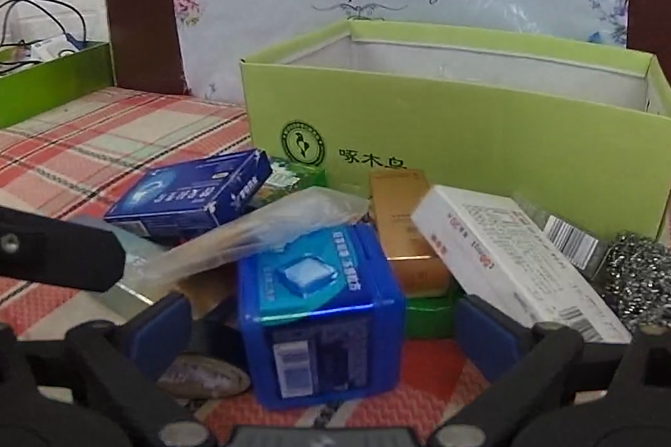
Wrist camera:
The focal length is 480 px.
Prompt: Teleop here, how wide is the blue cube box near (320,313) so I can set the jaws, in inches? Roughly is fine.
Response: Close to 2 inches.

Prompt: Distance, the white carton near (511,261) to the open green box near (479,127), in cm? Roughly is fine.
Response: 9 centimeters or so.

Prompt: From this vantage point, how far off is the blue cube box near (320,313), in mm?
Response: Roughly 151 millimeters from the viewpoint.

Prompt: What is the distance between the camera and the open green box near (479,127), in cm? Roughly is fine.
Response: The camera is 24 centimeters from the open green box near (479,127).

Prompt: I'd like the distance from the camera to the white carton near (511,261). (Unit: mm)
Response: About 171 millimeters.

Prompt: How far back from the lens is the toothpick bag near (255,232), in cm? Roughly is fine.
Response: Approximately 18 centimeters.

